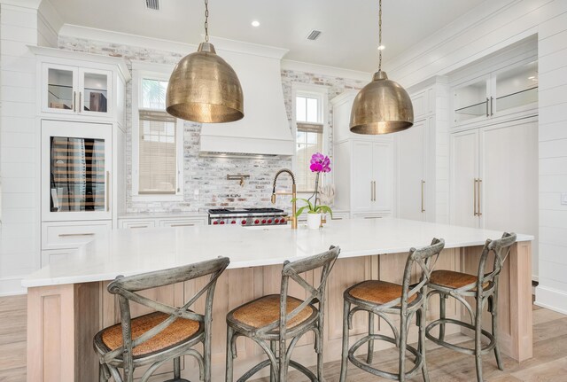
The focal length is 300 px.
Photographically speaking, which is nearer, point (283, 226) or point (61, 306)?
point (61, 306)

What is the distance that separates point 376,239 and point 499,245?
2.28 ft

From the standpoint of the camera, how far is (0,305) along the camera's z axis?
10.6 ft

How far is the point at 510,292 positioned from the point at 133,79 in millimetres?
5101

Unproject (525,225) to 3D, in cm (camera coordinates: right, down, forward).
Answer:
(286, 41, 358)

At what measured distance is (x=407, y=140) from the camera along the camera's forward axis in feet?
16.6

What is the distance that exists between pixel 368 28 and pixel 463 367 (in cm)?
407

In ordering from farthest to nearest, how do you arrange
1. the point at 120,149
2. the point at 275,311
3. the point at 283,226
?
the point at 120,149, the point at 283,226, the point at 275,311

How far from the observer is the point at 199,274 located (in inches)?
46.3

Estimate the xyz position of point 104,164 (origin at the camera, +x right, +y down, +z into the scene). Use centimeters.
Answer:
(-226, -34, 383)

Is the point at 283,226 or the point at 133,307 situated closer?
the point at 133,307

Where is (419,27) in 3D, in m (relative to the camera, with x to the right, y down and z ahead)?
(1.90, -2.27, 4.23)

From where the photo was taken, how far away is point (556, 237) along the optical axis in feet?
10.0

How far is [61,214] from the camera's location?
12.0 feet

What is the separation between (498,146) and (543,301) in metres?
1.85

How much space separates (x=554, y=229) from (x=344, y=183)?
2.83 metres

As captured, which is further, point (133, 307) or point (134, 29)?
point (134, 29)

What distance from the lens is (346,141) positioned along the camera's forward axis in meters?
5.17

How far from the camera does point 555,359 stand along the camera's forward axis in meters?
2.19

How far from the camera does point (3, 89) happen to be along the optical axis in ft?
11.6

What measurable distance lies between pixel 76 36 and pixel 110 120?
1492 millimetres

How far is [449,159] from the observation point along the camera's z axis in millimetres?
4531

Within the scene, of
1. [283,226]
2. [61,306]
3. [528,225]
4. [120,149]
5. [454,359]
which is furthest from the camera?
[120,149]
